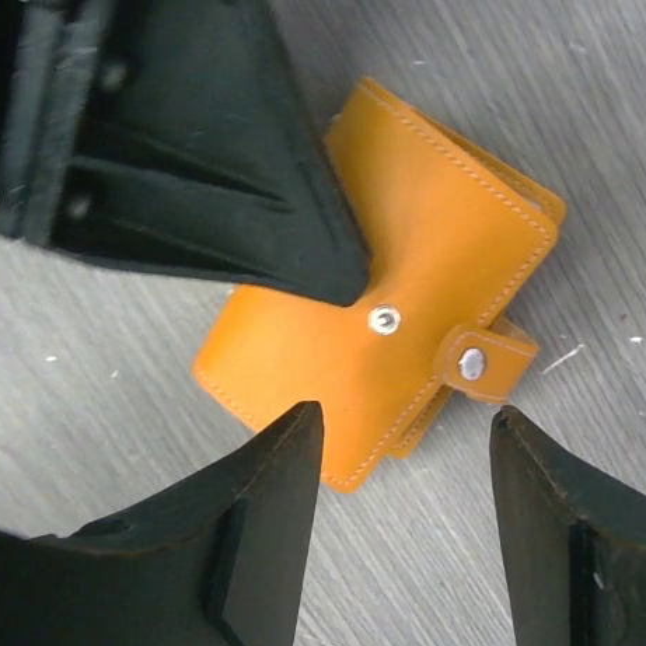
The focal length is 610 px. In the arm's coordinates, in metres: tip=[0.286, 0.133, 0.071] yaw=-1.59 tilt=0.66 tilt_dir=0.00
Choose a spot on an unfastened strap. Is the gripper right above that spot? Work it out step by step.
Unfastened strap: pixel (485, 356)
Where the gripper would land: (405, 383)
Offset right in the picture: about 0.023 m
Offset up in the picture: about 0.008 m
Picture right, in the arm's axes = (cos(yaw), sin(yaw)) = (cos(-1.59), sin(-1.59)) = (-0.019, -1.000)
Picture up, in the arm's axes = (-sin(yaw), cos(yaw)) = (1.000, -0.019)
Move = offset right * picture right + offset up * picture up = 0.023 * (-0.019, -1.000) + 0.008 * (1.000, -0.019) = (0.008, -0.023) m
New position = tip + move = (0.286, 0.133) + (0.008, -0.023) = (0.294, 0.110) m
Distance to move = sqrt(0.008^2 + (-0.023)^2) = 0.024 m
Lined up (within 0.02 m)? 0.024 >= 0.02, so no
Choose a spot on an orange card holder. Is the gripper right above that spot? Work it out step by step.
Orange card holder: pixel (460, 220)
Where the gripper would land: (405, 383)
Offset right in the picture: about 0.015 m
Offset up in the picture: about 0.046 m
Picture right, in the arm's axes = (cos(yaw), sin(yaw)) = (cos(-1.59), sin(-1.59)) = (-0.019, -1.000)
Picture up, in the arm's axes = (-sin(yaw), cos(yaw)) = (1.000, -0.019)
Move = offset right * picture right + offset up * picture up = 0.015 * (-0.019, -1.000) + 0.046 * (1.000, -0.019) = (0.046, -0.016) m
New position = tip + move = (0.286, 0.133) + (0.046, -0.016) = (0.332, 0.117) m
Distance to move = sqrt(0.046^2 + (-0.016)^2) = 0.049 m
Lined up (within 0.02 m)? 0.049 >= 0.02, so no
